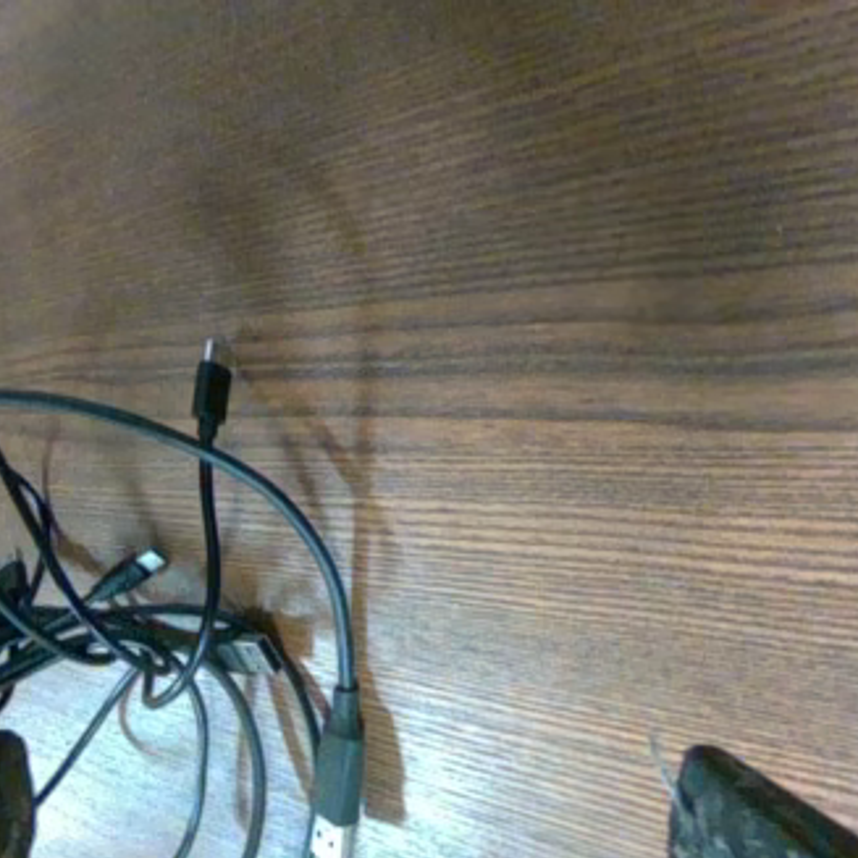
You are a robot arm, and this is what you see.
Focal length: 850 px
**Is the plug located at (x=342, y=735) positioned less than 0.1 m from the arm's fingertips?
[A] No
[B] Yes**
[A]

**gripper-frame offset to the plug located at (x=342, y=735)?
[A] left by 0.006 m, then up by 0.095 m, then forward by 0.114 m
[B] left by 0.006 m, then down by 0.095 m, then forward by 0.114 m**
[B]

